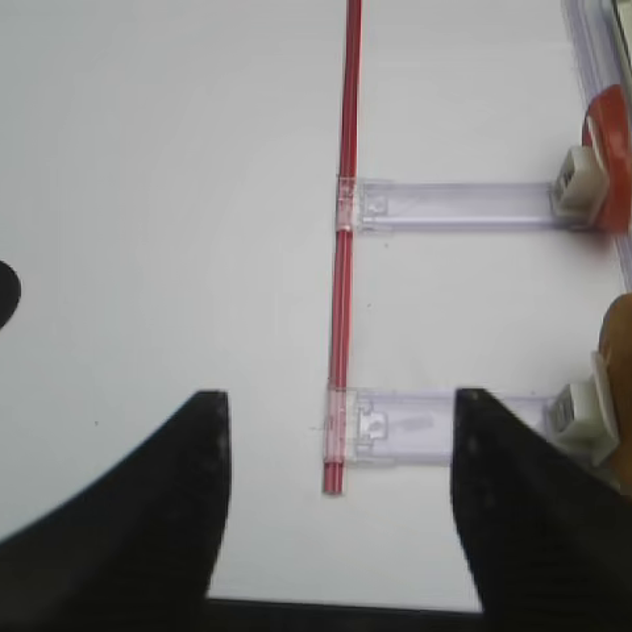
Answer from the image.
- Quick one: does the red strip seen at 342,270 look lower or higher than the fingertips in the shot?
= higher
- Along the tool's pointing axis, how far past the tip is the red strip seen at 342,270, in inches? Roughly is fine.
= 10
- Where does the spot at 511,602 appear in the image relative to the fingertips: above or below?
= below
